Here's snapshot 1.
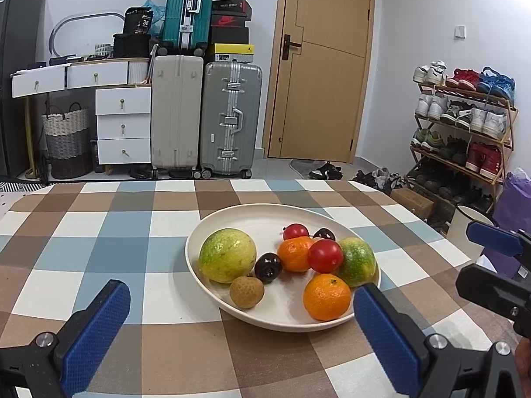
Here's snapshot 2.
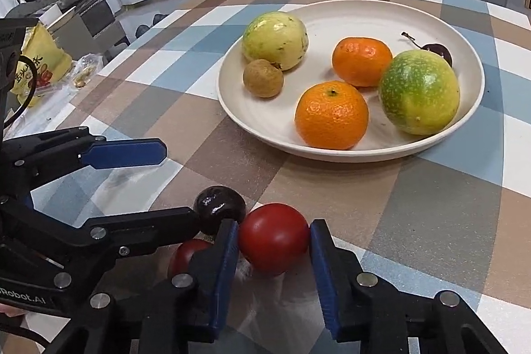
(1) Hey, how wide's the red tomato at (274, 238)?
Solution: 3.2 centimetres
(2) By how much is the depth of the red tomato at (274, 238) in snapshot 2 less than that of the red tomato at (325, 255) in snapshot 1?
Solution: 14.2 centimetres
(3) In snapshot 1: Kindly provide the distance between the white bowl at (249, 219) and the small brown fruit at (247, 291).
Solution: 15.9 centimetres
